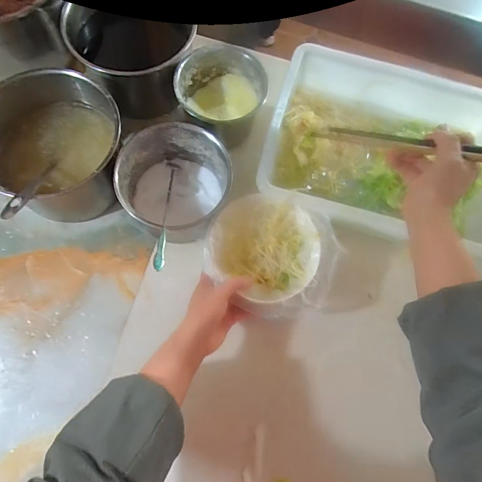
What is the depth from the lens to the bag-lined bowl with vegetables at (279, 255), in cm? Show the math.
Opposite edges: (203, 253), (338, 253)
Physical size across the view ≈ 19.0 cm
Size in the image = 338 - 203 = 135 px
Focal length ≈ 360 px
Depth = focal length · physical size / size in the image = 360 · 19.0 / 135 = 50.7 cm
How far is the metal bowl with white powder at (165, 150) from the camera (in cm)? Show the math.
Opposite edges: (172, 122), (172, 243)
Physical size across the view ≈ 18.4 cm
Size in the image = 243 - 122 = 121 px
Depth = focal length · physical size / size in the image = 360 · 18.4 / 121 = 54.7 cm
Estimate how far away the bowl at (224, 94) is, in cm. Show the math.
Opposite edges: (178, 65), (252, 124)
Physical size across the view ≈ 15.8 cm
Size in the image = √((252 - 178)² + (124 - 65)²) = 95 px
Depth = focal length · physical size / size in the image = 360 · 15.8 / 95 = 59.9 cm
